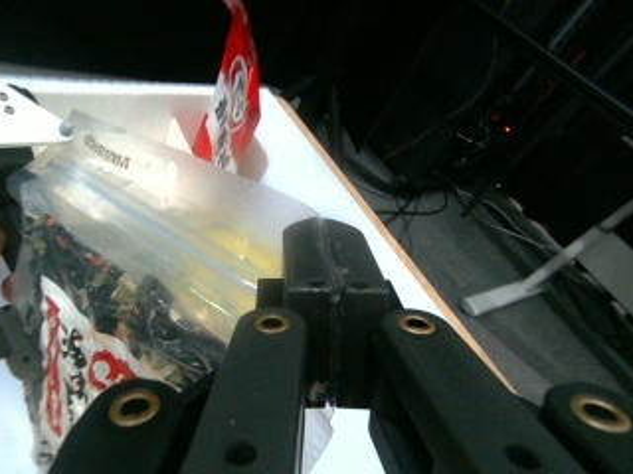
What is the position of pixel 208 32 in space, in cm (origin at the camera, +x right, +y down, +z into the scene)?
(-38.3, -72.5, 148.7)

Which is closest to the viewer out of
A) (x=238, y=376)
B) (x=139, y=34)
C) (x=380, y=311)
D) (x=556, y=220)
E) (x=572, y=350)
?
(x=238, y=376)

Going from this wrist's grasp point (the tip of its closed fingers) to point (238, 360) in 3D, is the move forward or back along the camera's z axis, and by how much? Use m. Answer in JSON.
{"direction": "back", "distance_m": 0.050}

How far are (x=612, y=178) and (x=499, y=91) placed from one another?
56.9 centimetres

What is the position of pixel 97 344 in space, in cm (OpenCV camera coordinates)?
(-9.0, 4.4, 16.8)

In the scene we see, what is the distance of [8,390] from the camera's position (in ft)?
0.99

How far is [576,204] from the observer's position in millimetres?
1969

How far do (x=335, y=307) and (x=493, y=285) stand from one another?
1.80 metres

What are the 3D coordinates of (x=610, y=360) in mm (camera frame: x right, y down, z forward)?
(1110, 471, 1737)

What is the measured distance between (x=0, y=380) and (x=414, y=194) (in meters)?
1.74

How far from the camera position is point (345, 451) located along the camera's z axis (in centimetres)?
38.4

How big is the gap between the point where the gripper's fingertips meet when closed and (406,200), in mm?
1815

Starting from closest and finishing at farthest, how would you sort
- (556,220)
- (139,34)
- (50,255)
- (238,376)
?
(238,376) < (50,255) < (139,34) < (556,220)

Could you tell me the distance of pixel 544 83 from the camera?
1886mm

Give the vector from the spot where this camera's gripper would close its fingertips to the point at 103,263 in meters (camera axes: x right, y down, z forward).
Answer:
(-0.085, 0.005, 0.055)

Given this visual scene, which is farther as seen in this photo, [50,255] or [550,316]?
[550,316]

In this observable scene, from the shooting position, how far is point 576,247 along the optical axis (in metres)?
1.59

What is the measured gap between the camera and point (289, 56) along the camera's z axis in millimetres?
1642

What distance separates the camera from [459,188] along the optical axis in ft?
6.81

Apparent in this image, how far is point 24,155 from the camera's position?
0.675 feet

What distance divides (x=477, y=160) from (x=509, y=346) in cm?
83.3

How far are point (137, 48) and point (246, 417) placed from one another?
166.7cm

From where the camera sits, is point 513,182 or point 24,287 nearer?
point 24,287

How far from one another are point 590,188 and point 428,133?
831 millimetres

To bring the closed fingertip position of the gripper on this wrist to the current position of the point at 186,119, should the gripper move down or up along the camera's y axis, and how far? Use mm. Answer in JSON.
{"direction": "up", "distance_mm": 148}

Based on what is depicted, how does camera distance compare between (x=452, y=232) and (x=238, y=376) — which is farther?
(x=452, y=232)

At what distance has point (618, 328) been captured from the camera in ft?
6.06
